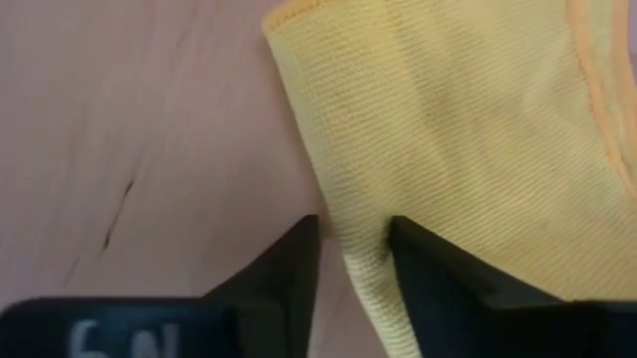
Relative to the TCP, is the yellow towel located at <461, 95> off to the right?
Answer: yes
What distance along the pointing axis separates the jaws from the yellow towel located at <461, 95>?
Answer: 0.019 m more.
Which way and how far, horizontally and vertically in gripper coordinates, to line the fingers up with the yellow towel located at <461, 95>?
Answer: It's 0.039 m right and 0.043 m up.
